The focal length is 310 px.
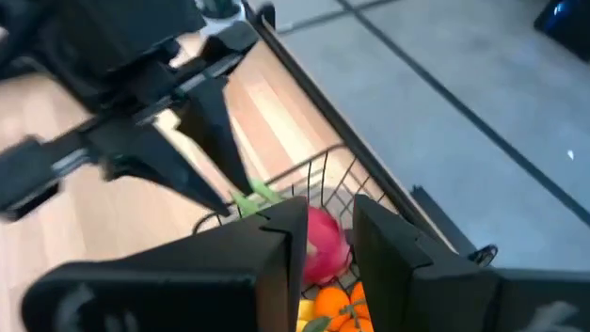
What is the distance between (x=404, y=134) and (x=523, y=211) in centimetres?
62.4

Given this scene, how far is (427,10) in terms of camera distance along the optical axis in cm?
226.7

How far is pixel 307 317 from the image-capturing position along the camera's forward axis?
0.343 metres

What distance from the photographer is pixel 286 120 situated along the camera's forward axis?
1.899ft

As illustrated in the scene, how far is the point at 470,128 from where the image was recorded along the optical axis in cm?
161.2

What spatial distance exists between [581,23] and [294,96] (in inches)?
92.62

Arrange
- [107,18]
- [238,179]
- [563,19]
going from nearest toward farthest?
[107,18] < [238,179] < [563,19]

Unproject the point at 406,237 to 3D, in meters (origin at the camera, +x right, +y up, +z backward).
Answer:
(0.027, -0.018, -0.075)

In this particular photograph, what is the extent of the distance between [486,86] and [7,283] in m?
2.156

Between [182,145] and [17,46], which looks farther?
[182,145]

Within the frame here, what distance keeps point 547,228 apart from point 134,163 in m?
1.666

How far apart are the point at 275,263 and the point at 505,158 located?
179.7 centimetres

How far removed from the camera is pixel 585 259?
1.248 metres

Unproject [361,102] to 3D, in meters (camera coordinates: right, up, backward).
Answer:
(0.366, 0.346, -1.677)

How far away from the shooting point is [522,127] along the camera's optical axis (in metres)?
1.632

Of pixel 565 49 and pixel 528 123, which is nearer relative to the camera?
pixel 528 123

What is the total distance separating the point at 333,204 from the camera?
48.6 centimetres

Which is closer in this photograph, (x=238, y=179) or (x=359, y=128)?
(x=238, y=179)

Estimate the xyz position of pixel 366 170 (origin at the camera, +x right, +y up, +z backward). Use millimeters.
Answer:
(123, -8, -526)

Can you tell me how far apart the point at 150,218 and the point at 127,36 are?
382mm

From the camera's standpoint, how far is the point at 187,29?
14.2 centimetres

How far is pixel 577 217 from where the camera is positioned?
1.350 meters

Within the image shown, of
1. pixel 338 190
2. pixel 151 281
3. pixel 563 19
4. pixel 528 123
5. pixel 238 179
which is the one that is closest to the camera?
pixel 151 281
